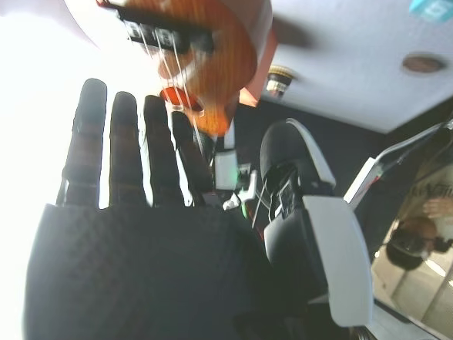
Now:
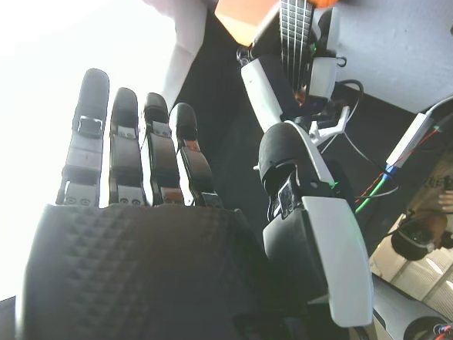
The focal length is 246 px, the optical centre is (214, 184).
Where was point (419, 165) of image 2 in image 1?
[400, 177]
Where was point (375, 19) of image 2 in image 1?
[332, 59]
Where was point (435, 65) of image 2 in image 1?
[394, 93]
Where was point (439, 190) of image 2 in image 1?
[423, 199]
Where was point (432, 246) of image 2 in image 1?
[426, 254]
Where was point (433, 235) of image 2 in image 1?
[425, 242]
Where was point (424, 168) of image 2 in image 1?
[405, 179]
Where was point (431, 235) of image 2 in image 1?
[423, 243]
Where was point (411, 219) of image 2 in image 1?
[402, 229]
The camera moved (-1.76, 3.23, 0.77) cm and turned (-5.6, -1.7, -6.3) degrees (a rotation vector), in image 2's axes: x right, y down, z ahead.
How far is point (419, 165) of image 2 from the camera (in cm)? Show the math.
Same point in image 1: (400, 177)
Lens distortion: too large to triangulate
Estimated depth ≈ 78.9 cm
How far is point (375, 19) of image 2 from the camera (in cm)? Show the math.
Same point in image 1: (332, 59)
Lens distortion: too large to triangulate
Estimated depth ≈ 34.0 cm
